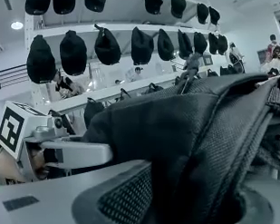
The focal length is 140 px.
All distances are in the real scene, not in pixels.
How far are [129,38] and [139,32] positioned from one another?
23.2cm

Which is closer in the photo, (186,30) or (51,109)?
(51,109)

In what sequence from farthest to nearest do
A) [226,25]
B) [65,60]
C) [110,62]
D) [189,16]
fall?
[226,25] → [189,16] → [110,62] → [65,60]

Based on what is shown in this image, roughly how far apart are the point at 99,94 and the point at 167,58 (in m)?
0.582

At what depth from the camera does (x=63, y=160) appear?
171 mm

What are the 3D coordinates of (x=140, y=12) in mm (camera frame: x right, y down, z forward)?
(-52, -1099, 1306)

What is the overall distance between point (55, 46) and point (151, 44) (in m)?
0.649

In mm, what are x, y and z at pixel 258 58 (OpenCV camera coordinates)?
(3991, -1779, 3283)

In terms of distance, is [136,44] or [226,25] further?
[226,25]

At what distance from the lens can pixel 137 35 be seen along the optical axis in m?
0.852

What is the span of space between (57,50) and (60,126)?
89.2 centimetres

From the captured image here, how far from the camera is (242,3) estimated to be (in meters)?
2.386

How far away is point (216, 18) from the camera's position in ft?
4.206

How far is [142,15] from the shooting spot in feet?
4.584

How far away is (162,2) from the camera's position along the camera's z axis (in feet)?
3.048

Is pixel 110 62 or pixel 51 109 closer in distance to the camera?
pixel 51 109

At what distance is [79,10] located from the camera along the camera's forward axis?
3.488ft

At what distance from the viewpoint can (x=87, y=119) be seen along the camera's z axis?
0.726 meters

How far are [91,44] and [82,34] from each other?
197 mm

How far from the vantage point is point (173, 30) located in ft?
3.398

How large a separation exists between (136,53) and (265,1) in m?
5.005

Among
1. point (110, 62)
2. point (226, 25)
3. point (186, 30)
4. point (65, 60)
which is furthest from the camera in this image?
point (226, 25)

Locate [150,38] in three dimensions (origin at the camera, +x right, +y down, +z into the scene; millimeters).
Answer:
(49, -486, 834)
